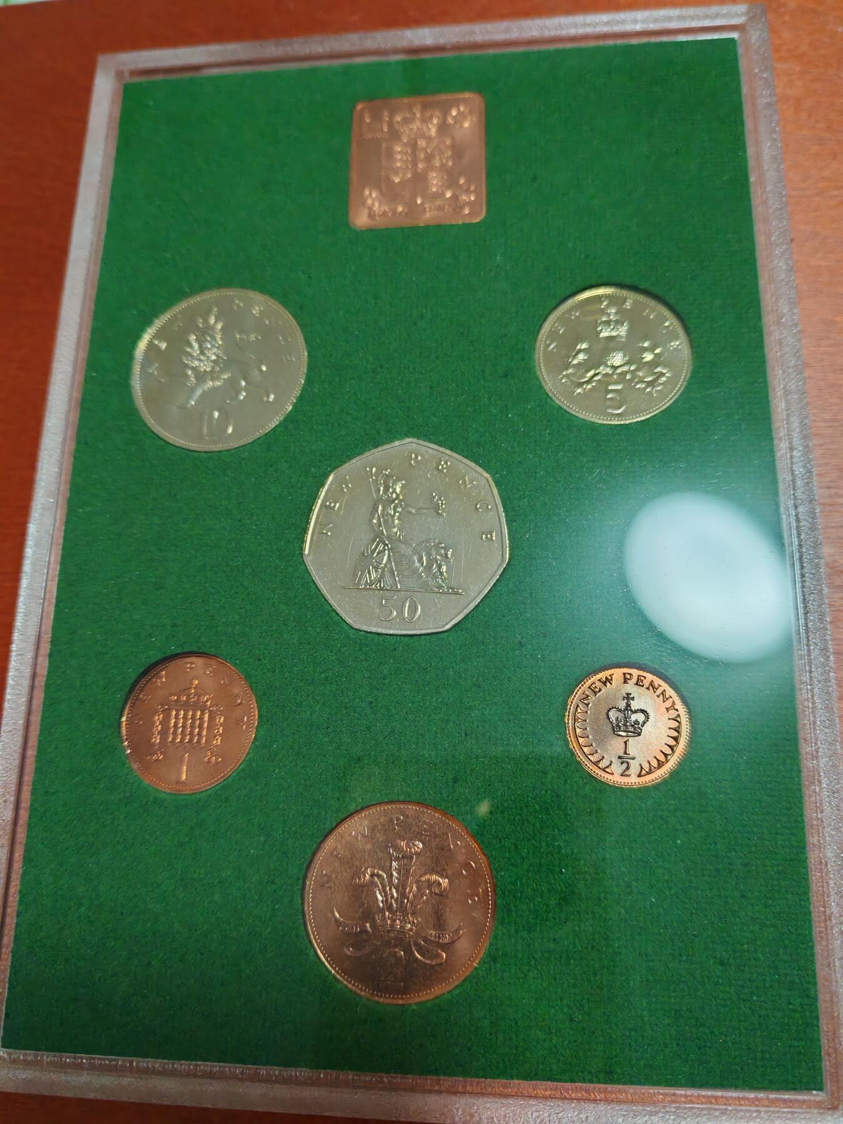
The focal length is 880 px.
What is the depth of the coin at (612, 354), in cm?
13.7
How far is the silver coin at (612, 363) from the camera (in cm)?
13.7
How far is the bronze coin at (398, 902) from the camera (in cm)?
11.9
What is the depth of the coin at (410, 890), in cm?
11.9
